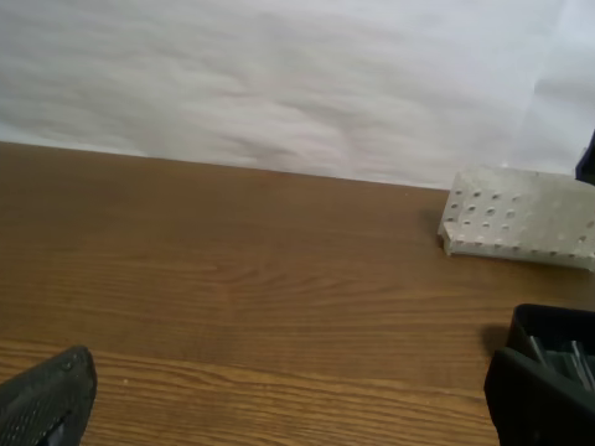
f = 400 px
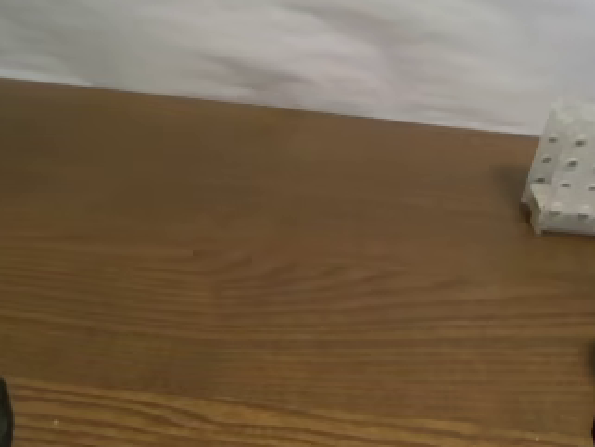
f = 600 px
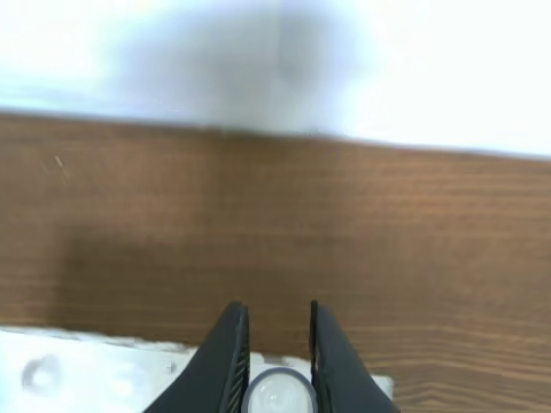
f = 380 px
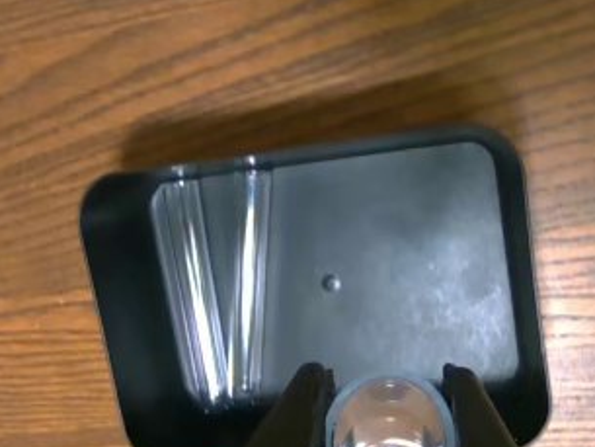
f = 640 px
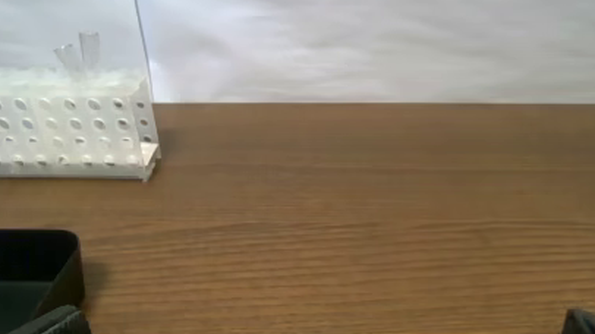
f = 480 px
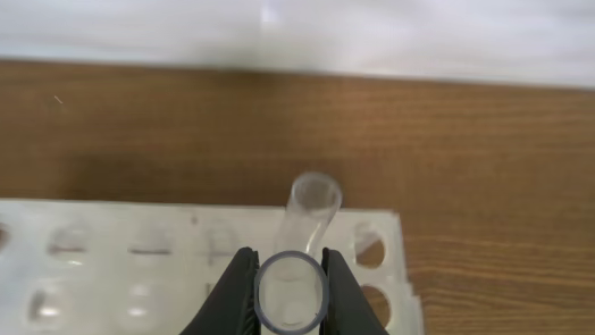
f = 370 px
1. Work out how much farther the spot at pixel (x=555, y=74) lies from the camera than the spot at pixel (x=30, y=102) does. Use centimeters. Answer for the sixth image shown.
5.1 cm.
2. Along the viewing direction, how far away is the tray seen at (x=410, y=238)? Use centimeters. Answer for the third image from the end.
28.3 cm.
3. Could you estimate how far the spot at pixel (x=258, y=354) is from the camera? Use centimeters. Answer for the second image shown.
34.5 cm.
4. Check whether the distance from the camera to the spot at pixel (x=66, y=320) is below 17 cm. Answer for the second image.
Nope.
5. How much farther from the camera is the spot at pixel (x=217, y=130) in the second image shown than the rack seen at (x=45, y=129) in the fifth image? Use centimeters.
11.5 cm.
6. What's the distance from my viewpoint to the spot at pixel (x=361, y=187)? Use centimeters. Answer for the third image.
28.1 cm.
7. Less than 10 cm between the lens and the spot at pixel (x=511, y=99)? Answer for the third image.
Nope.
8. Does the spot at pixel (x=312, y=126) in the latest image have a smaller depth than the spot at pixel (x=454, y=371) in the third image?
Nope.
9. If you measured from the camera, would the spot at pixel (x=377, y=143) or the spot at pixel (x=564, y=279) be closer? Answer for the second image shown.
The spot at pixel (x=564, y=279).
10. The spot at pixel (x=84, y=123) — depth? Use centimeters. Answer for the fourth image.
32.4 cm.
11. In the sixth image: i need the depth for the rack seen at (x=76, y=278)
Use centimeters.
13.8 cm.
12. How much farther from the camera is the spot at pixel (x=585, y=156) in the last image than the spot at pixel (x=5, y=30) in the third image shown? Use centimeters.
9.0 cm.
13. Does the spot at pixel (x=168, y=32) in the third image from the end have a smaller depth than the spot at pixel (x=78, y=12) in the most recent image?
Nope.
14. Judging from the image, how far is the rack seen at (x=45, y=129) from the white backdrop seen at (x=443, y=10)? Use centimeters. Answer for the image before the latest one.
44.8 cm.
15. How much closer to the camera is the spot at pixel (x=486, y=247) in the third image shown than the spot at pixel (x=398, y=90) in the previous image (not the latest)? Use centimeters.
35.2 cm.
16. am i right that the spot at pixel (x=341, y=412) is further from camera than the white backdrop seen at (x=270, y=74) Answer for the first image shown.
Nope.
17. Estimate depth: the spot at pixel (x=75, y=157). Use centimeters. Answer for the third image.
27.4 cm.
